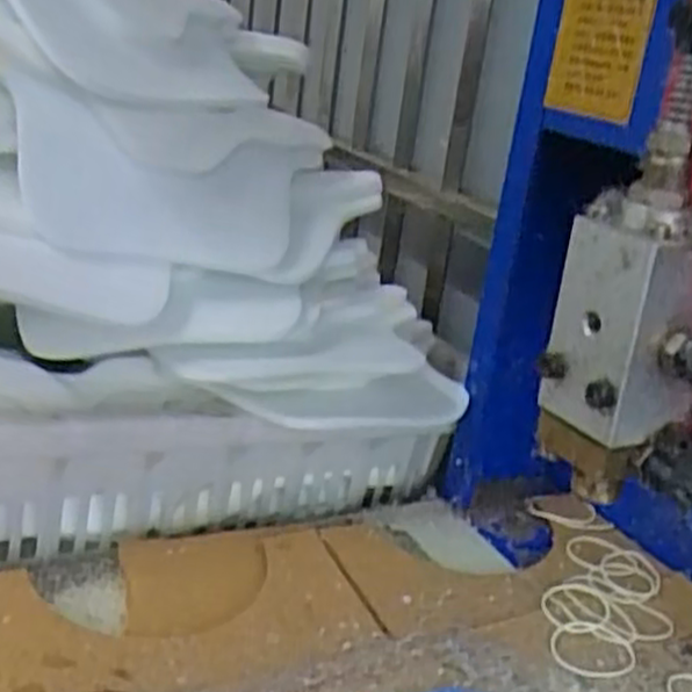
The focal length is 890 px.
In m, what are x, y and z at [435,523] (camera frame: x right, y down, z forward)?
(0.072, 0.143, 0.714)

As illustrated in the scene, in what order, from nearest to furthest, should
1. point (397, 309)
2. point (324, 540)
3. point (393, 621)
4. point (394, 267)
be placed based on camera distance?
point (393, 621)
point (324, 540)
point (397, 309)
point (394, 267)

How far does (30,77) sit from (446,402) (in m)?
0.374

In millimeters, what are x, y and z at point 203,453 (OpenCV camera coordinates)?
(-101, 76, 633)

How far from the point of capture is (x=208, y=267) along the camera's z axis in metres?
0.641

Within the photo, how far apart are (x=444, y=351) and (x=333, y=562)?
27.5 centimetres

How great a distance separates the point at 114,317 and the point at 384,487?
30.0 centimetres

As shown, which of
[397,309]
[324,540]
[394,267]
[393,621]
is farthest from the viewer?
[394,267]

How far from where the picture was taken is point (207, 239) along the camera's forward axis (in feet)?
2.110

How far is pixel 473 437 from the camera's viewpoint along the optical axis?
0.730 m

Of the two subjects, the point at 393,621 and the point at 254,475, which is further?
the point at 254,475

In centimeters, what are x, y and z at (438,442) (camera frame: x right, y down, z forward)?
(7.6, 8.0, 73.2)

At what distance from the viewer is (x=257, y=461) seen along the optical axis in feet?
2.194

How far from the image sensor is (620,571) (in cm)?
64.9

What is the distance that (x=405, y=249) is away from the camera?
1.043 metres

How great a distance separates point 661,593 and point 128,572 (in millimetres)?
373

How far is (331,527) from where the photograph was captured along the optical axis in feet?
2.148

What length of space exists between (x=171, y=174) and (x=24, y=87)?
0.355 feet

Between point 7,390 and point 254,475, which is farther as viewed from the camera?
point 254,475

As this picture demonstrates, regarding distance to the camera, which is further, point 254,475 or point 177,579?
point 254,475

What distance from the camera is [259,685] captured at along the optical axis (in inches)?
19.79

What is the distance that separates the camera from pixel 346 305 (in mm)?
719

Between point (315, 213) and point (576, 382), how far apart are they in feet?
1.462
